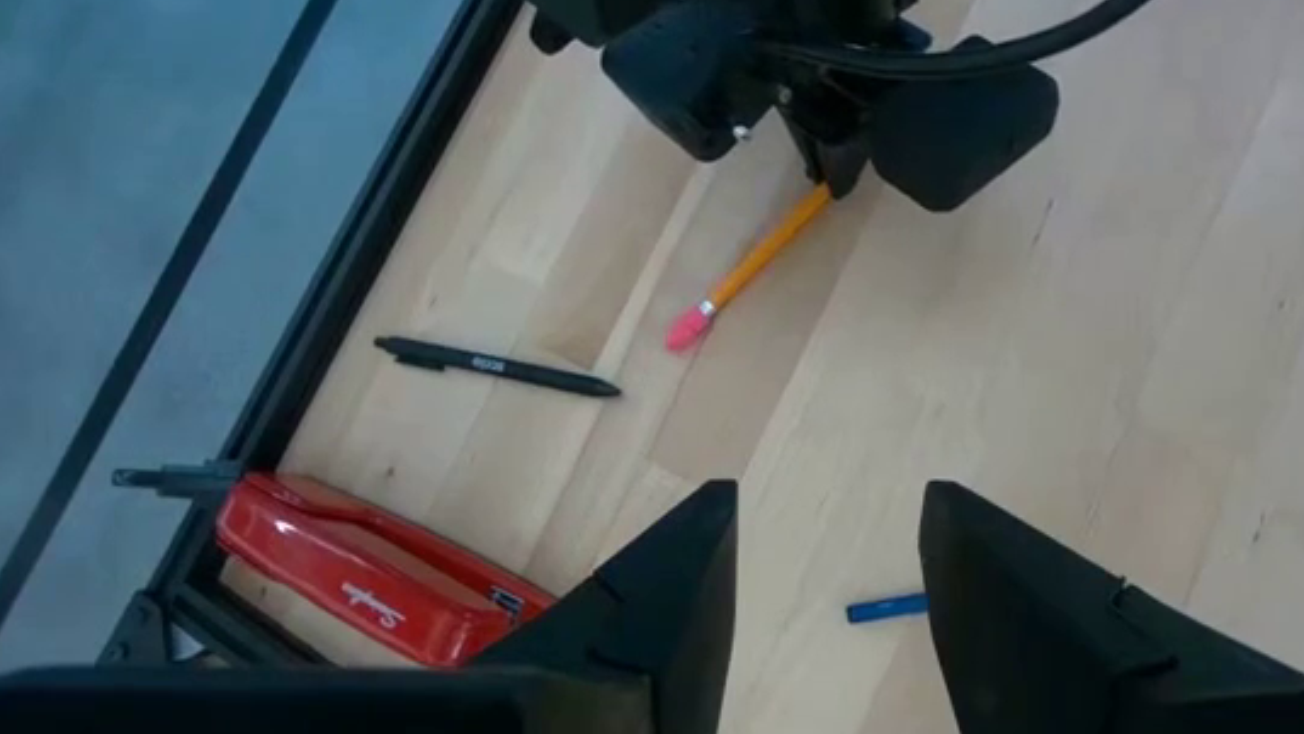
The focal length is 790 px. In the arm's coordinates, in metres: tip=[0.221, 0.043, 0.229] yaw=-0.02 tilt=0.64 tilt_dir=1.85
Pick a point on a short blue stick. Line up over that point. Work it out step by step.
Short blue stick: pixel (889, 608)
Where the gripper would land: (907, 571)
Gap right in the picture ~ -0.008 m
Gap up in the picture ~ -0.016 m
Picture right, in the arm's axes = (cos(yaw), sin(yaw)) = (cos(-0.02), sin(-0.02)) = (1.000, -0.020)
Picture up, in the arm's axes = (-sin(yaw), cos(yaw)) = (0.020, 1.000)
Move = gap right * picture right + gap up * picture up = -0.008 * (1.000, -0.020) + (-0.016) * (0.020, 1.000) = (-0.008, -0.016) m
Goal = tip + move = (0.221, 0.043) + (-0.008, -0.016) = (0.213, 0.027) m
Distance to move = sqrt((-0.008)**2 + (-0.016)**2) = 0.018 m
Lined up to begin with (within 0.02 m)? 0.018 < 0.02, so yes
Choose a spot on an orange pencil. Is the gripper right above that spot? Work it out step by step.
Orange pencil: pixel (761, 251)
Where the gripper would land: (907, 571)
Gap right in the picture ~ -0.063 m
Gap up in the picture ~ 0.152 m
Picture right, in the arm's axes = (cos(yaw), sin(yaw)) = (cos(-0.02), sin(-0.02)) = (1.000, -0.020)
Picture up, in the arm's axes = (-sin(yaw), cos(yaw)) = (0.020, 1.000)
Move = gap right * picture right + gap up * picture up = -0.063 * (1.000, -0.020) + 0.152 * (0.020, 1.000) = (-0.060, 0.153) m
Goal = tip + move = (0.221, 0.043) + (-0.060, 0.153) = (0.161, 0.196) m
Distance to move = sqrt((-0.060)**2 + 0.153**2) = 0.164 m
Lined up (within 0.02 m)? 0.164 >= 0.02, so no
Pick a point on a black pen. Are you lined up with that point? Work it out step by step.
Black pen: pixel (496, 368)
Where the gripper would land: (907, 571)
Gap right in the picture ~ -0.202 m
Gap up in the picture ~ 0.101 m
Picture right, in the arm's axes = (cos(yaw), sin(yaw)) = (cos(-0.02), sin(-0.02)) = (1.000, -0.020)
Picture up, in the arm's axes = (-sin(yaw), cos(yaw)) = (0.020, 1.000)
Move = gap right * picture right + gap up * picture up = -0.202 * (1.000, -0.020) + 0.101 * (0.020, 1.000) = (-0.200, 0.105) m
Goal = tip + move = (0.221, 0.043) + (-0.200, 0.105) = (0.021, 0.148) m
Distance to move = sqrt((-0.200)**2 + 0.105**2) = 0.226 m
Lined up (within 0.02 m)? 0.226 >= 0.02, so no
